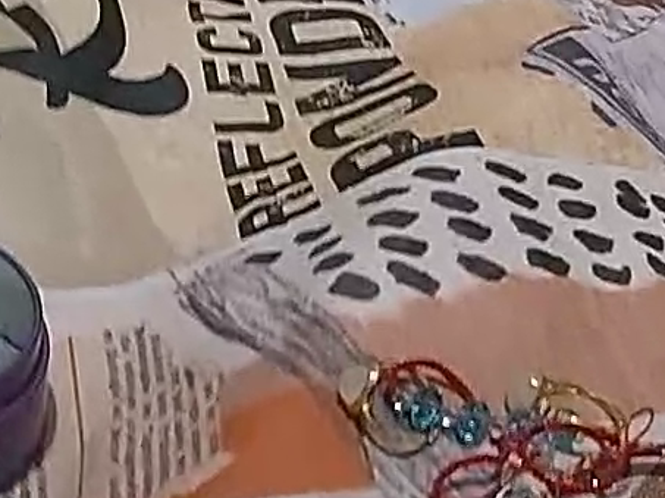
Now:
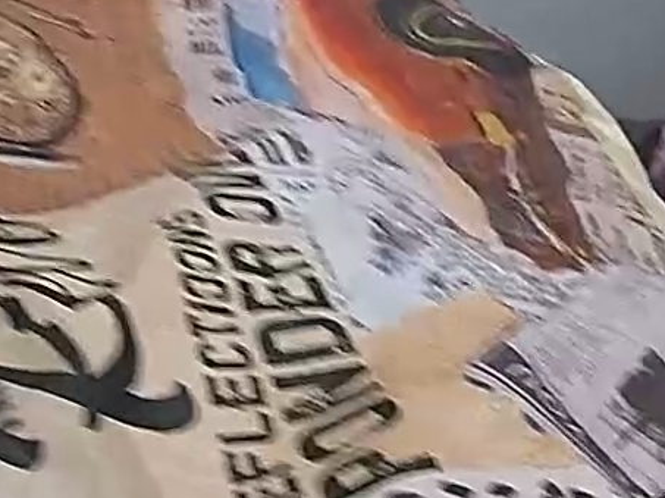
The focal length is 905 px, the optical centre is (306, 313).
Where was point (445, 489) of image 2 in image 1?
[491, 170]
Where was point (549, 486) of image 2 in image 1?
[624, 187]
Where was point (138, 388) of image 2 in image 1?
[120, 70]
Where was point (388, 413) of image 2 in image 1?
[423, 97]
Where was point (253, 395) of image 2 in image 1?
[259, 83]
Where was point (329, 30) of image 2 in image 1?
out of view
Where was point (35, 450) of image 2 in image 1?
out of view
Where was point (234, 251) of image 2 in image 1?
out of view
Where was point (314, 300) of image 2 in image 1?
out of view
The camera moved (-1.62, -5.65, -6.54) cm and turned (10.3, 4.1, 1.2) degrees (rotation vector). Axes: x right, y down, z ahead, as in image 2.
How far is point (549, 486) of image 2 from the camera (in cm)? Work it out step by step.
Match in image 1: (624, 187)
Lens distortion: too large to triangulate
Depth by eye ≈ 31.9 cm
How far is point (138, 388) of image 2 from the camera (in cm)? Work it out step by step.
Match in image 1: (120, 70)
Lens distortion: too large to triangulate
Depth by eye ≈ 35.3 cm
